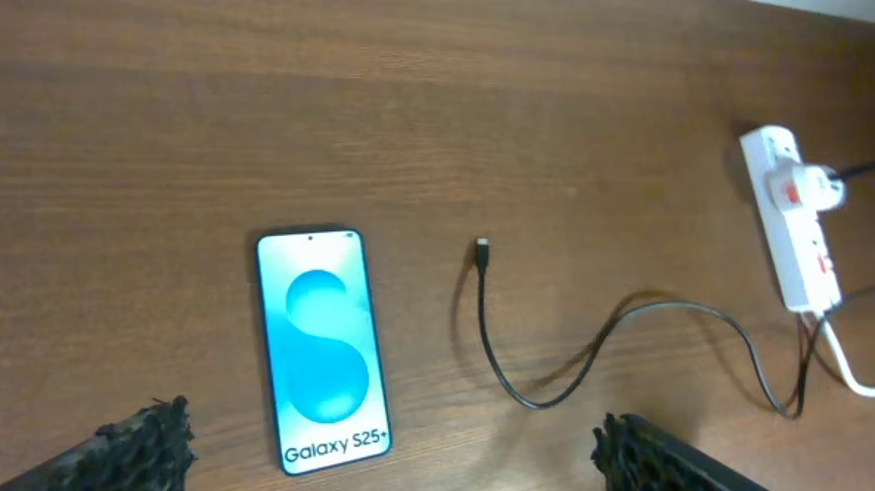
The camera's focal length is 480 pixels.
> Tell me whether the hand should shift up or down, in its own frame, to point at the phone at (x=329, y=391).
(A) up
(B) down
(B) down
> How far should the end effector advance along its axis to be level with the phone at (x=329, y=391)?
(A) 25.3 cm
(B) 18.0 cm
(B) 18.0 cm
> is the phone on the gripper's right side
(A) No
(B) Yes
(A) No
